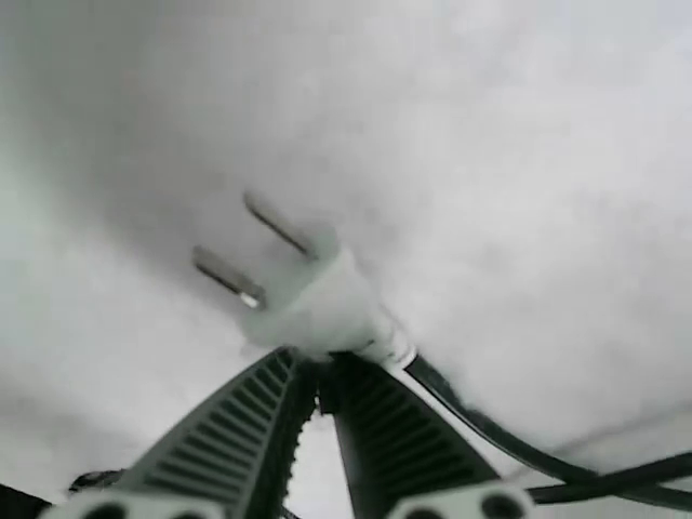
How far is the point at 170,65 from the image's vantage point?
0.268 feet

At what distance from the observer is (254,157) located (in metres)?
0.09

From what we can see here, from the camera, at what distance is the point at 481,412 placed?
135 millimetres

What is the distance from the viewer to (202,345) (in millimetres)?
142

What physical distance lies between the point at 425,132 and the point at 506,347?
2.27 inches

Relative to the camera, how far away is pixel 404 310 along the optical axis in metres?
0.11

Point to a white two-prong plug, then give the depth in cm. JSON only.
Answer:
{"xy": [315, 297], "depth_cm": 11.0}

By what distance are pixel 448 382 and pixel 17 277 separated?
0.403 ft

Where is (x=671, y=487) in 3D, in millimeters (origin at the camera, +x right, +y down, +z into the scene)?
(98, 68, 142)

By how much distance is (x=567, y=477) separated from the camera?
143mm

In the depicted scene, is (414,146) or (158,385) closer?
(414,146)

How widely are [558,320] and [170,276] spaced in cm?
9.0

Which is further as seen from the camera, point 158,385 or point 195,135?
point 158,385

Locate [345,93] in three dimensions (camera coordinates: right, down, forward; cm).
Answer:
(0.1, -2.5, 7.8)

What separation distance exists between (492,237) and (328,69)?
0.04m

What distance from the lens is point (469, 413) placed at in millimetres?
138

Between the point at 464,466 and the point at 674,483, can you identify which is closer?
the point at 464,466

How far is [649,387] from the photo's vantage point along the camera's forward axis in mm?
112
